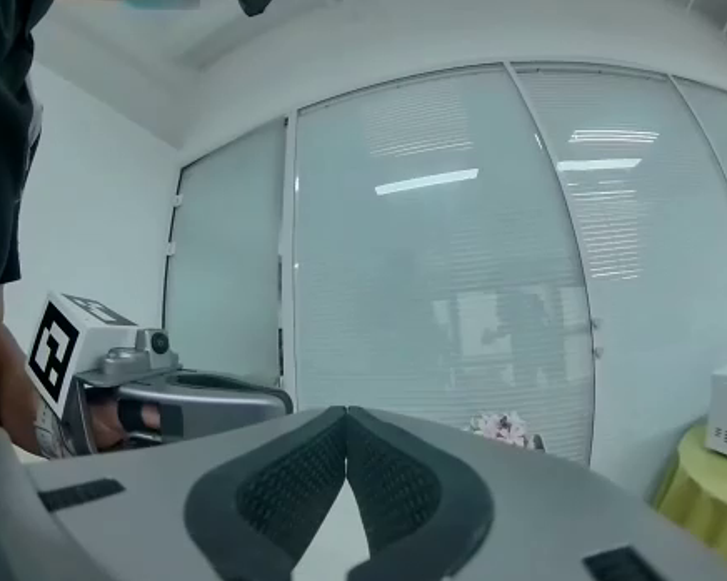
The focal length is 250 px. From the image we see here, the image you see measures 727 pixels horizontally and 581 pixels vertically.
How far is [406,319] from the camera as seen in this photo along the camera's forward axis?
2.872 feet

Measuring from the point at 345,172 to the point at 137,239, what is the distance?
129.6 centimetres

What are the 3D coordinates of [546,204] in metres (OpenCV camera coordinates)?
(0.653, -0.298, 0.772)

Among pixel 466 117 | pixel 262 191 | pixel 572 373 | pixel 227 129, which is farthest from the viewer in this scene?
pixel 227 129

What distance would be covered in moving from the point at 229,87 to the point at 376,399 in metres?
2.216

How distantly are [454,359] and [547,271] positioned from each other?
0.433 m

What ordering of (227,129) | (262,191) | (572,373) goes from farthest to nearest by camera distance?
(227,129) > (262,191) > (572,373)

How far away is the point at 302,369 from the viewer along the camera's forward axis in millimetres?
964

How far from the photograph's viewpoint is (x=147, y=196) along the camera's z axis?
1219 mm

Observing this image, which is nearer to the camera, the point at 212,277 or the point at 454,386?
the point at 454,386

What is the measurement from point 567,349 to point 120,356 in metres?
1.019

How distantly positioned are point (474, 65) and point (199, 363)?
197.7 centimetres

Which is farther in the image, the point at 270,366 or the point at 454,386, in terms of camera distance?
the point at 270,366

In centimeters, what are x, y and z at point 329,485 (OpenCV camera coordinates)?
(-1.2, 7.4, 8.2)

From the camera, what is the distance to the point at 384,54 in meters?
1.043

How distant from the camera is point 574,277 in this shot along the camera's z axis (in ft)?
2.359

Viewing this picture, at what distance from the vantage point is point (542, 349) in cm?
72.9

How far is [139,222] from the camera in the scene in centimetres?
117.3

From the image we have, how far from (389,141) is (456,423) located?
111.6 cm

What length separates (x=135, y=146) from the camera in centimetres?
110.8

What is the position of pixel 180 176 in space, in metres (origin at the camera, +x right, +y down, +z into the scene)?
(-1.274, -0.800, 1.422)

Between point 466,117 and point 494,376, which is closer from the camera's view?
point 494,376

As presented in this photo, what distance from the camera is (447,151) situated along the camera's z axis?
0.901m
